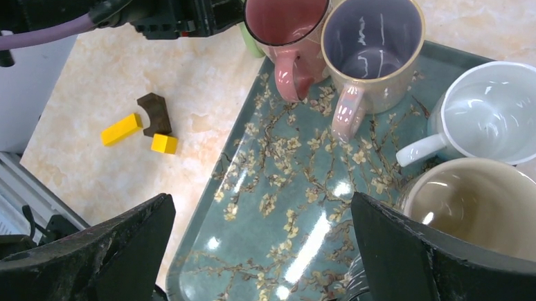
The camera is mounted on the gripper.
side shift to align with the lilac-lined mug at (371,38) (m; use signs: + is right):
0.117
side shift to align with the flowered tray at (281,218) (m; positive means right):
0.019
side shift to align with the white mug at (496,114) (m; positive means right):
0.244
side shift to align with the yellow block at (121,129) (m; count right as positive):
-0.233
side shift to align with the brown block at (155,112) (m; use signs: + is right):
-0.172
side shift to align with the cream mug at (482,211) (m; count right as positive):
0.204
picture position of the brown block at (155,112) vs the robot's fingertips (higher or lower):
higher
